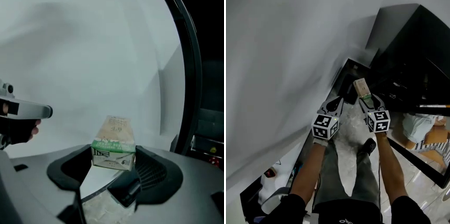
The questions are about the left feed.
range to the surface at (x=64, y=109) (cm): 30.9
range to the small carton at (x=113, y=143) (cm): 8.8
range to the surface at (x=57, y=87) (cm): 28.0
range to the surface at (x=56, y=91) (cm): 27.9
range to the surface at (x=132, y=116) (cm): 54.9
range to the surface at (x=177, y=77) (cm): 35.6
